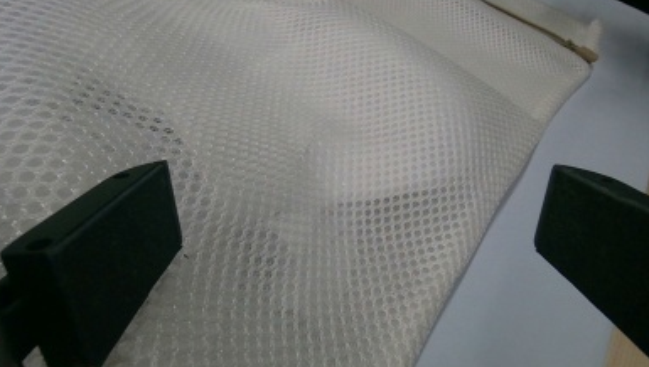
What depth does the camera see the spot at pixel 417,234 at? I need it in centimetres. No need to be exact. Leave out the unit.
15
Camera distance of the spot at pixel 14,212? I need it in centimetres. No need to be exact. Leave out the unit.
10
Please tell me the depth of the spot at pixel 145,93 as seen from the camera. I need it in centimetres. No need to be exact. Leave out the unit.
14
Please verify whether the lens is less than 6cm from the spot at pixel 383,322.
no
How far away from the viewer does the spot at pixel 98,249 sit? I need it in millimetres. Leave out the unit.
65
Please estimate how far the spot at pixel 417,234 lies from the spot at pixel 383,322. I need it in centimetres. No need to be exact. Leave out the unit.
4
